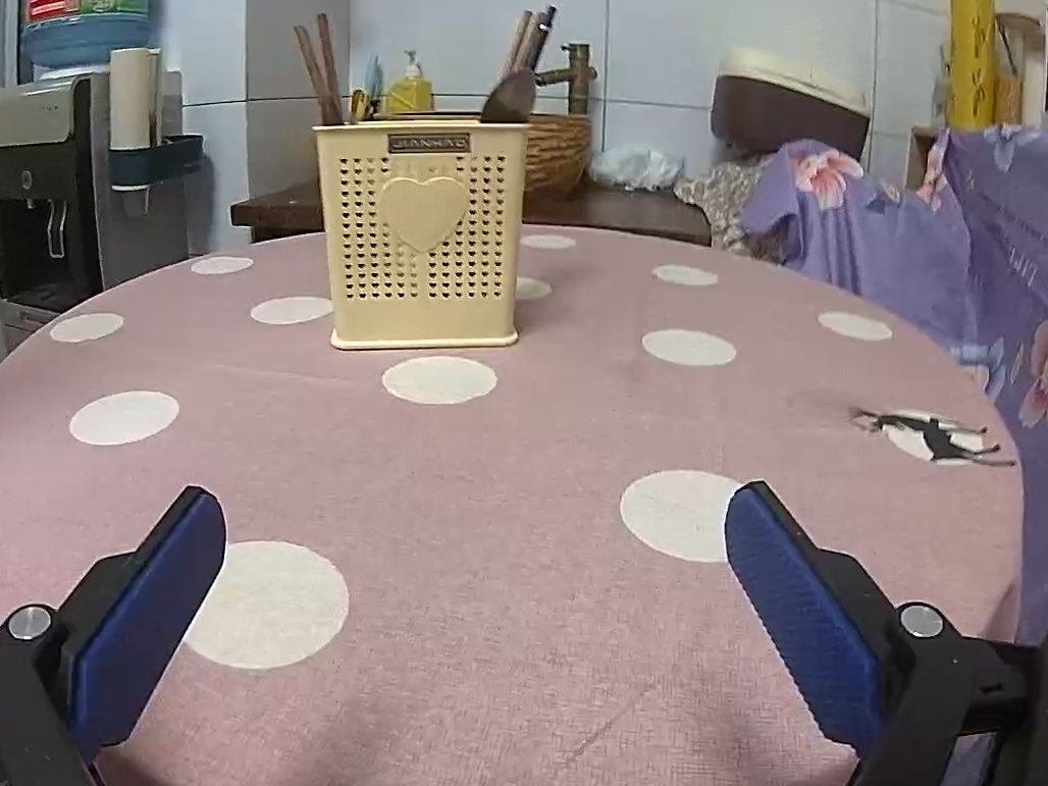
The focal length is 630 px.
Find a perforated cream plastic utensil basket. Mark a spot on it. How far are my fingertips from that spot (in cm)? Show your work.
Where the fingertips would meet: at (480, 484), depth ≈ 12.9 cm
Perforated cream plastic utensil basket: at (419, 198), depth ≈ 40.3 cm
Forward = object depth − fingertip depth = 40.3 − 12.9 = 27.4 cm
Right of the fingertips ≈ -3.7 cm
Down from the fingertips ≈ -11.0 cm
Straight-line distance = √(forward² + right² + down²) = √(27.4² + (-3.7)² + (-11.0)²) = 29.8 cm
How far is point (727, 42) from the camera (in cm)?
113.8
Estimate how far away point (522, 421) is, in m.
0.342
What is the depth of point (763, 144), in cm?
98.4
